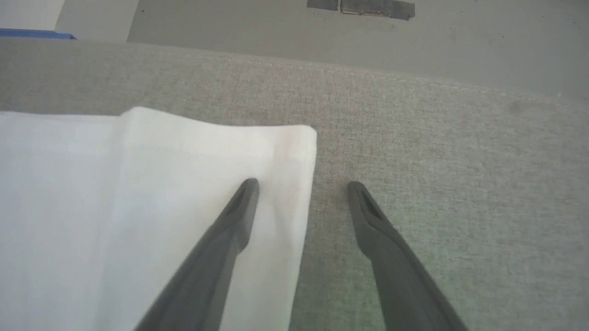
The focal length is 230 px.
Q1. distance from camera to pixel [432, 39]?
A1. ~19.8 inches

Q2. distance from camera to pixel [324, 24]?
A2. ~19.8 inches

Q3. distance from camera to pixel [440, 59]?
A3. ~19.6 inches

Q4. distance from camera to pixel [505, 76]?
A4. ~19.3 inches

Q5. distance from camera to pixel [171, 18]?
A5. ~20.3 inches

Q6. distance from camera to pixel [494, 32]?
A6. ~19.8 inches

